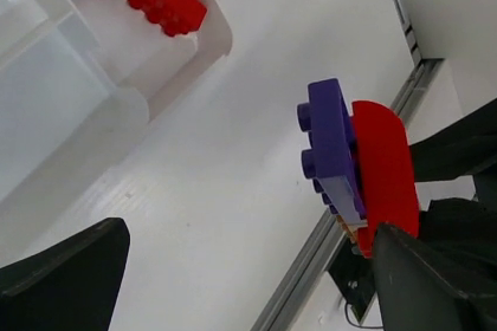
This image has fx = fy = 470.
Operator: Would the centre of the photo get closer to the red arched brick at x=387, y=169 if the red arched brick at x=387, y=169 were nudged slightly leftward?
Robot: Yes.
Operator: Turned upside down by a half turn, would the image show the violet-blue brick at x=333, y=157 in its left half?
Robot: Yes.
